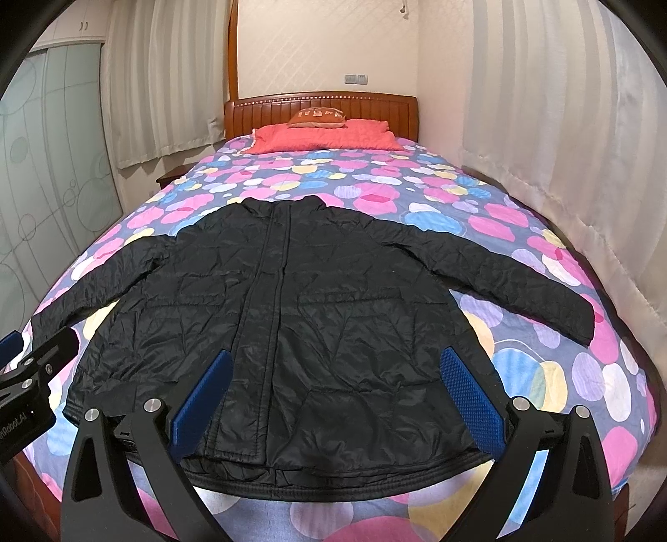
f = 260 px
Q1. Let me know the depth of point column 190, row 207.
A) 100.2 centimeters
B) 69.7 centimeters
A1. B

Q2. Compute the depth of point column 380, row 449 in camera coordinates.
A) 178.9 centimeters
B) 18.7 centimeters
C) 84.3 centimeters
D) 39.7 centimeters
A2. B

Q3. how far is point column 415, row 73 from point column 380, row 449 in real life
A) 384.6 centimeters
B) 124.7 centimeters
C) 675.5 centimeters
D) 219.0 centimeters
A3. D

Q4. At what distance from the camera does point column 514, row 451 appear?
A) 2.2 centimeters
B) 16.1 centimeters
C) 4.3 centimeters
D) 8.3 centimeters
A4. C

Q5. Camera-to-point column 238, row 387 range?
A) 22.1 centimeters
B) 32.8 centimeters
A5. A

Q6. From the camera's point of view, is point column 415, row 73 or point column 355, row 285 farther away?
A) point column 355, row 285
B) point column 415, row 73
A6. B

Q7. What's the z-distance of point column 515, row 205 from the camera?
A) 67.6 centimeters
B) 131.3 centimeters
C) 255.3 centimeters
D) 496.3 centimeters
A7. A

